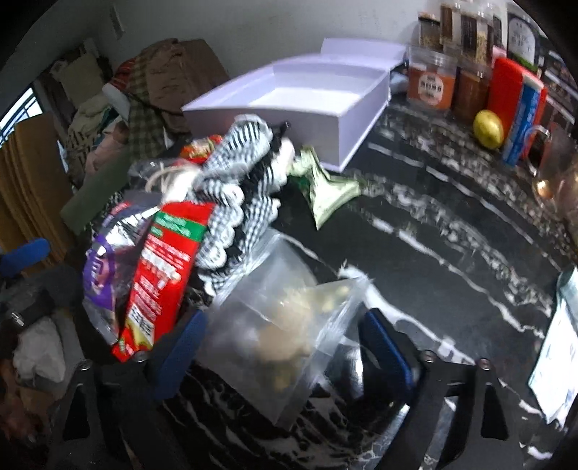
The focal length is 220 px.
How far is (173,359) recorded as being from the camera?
0.072 metres

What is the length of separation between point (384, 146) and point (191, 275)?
232 mm

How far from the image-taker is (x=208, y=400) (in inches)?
4.22

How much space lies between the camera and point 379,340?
8.4cm

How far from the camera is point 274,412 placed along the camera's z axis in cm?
10.0

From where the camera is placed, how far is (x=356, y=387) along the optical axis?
0.102 metres

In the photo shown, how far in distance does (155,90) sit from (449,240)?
85.7 cm

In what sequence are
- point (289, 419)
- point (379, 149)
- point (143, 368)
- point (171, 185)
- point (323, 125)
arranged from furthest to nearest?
point (379, 149)
point (171, 185)
point (323, 125)
point (289, 419)
point (143, 368)

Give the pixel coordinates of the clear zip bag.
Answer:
(285,325)

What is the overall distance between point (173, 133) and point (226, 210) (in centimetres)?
74.7

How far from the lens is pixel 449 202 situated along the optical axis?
0.522 ft

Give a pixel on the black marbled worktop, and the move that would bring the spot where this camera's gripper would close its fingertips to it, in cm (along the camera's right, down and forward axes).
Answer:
(452,253), offset (12.5, -3.2, 0.4)

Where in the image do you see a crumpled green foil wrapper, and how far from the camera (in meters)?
[325,188], 0.165 meters

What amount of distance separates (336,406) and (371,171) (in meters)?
0.193

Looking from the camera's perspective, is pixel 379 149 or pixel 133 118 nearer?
pixel 379 149

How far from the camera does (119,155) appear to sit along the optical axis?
0.726m

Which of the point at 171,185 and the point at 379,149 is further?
the point at 379,149

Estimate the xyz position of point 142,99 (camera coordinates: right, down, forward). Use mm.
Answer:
(-473, -490, 500)

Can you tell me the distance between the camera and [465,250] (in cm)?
13.2

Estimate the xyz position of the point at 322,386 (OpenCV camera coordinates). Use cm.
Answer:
(2.1, 7.7, 10.6)
